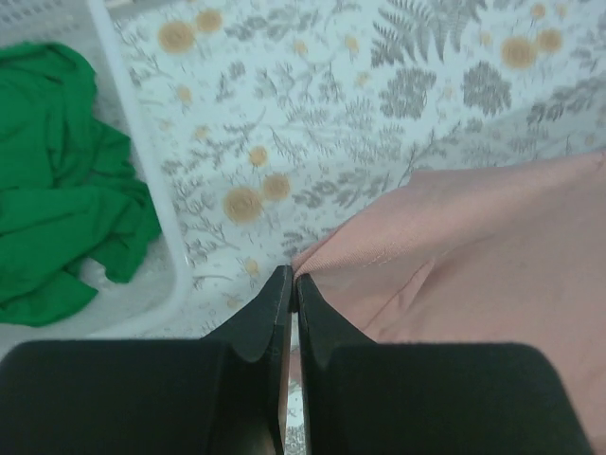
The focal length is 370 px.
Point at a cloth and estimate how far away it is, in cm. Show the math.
Pixel: (74, 203)
Edges: (80, 55), (80, 309)
Span in pixels = 309 - 55 = 254 px
Actual span ≈ 24.5 cm
Depth = focal length · actual span / span in pixels = 370 · 24.5 / 254 = 35.7 cm
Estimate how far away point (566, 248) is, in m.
0.28
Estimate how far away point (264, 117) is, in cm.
40.3
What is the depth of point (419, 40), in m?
0.42
